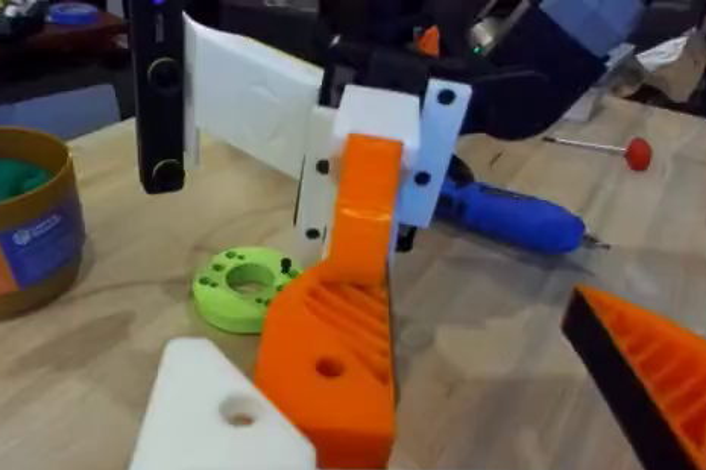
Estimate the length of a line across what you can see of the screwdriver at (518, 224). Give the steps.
Actual size ~ 4.6 cm
Edge pixels: (512, 243), (530, 195)
Size in the image = sqrt((530 - 512)**2 + (243 - 195)**2) = 51 px
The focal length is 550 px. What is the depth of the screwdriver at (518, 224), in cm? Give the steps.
Distance = focal length * actual size / size in the image = 550 * 4.6 / 51 = 49.6 cm
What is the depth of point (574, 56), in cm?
30.2
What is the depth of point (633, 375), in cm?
18.2
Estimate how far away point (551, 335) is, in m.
0.422
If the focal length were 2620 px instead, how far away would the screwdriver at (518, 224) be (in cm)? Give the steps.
Distance = focal length * actual size / size in the image = 2620 * 4.6 / 51 = 236.3 cm
